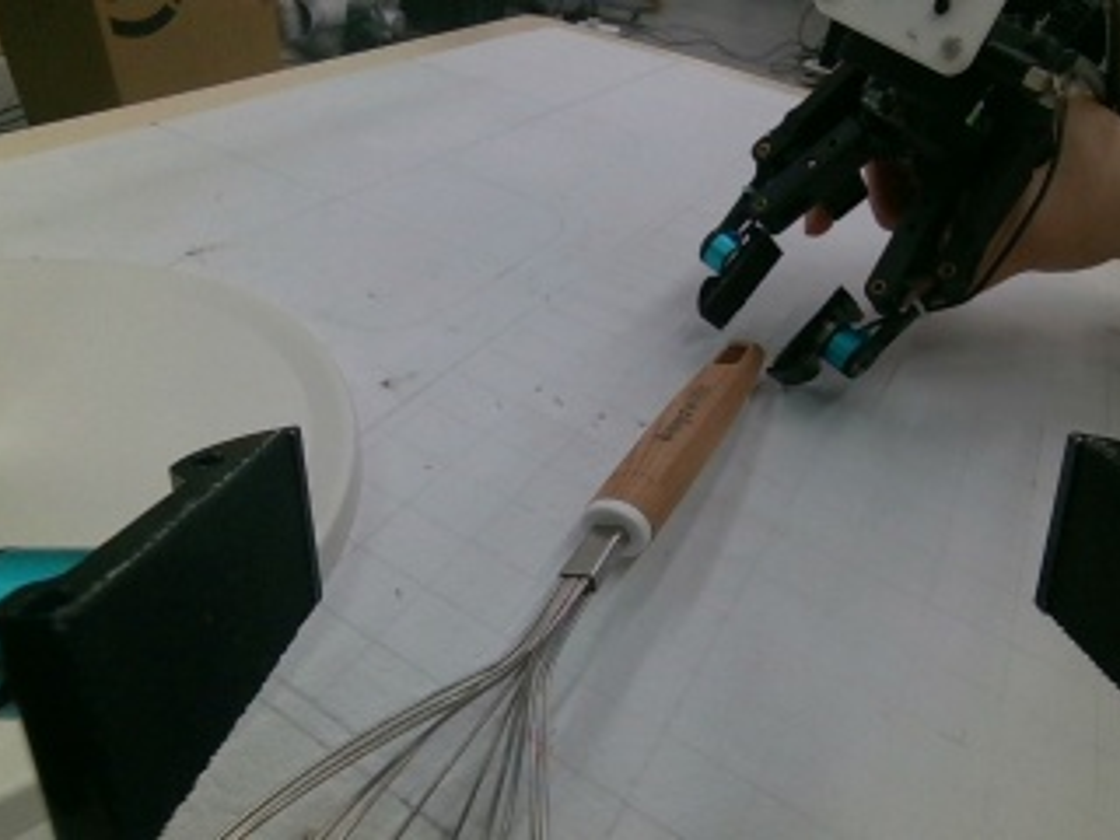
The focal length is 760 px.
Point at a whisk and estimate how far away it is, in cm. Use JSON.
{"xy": [456, 796], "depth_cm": 16.1}
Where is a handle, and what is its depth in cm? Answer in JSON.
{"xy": [642, 495], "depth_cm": 20.5}
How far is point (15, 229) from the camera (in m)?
0.304
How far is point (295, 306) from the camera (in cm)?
29.0
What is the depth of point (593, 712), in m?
0.180
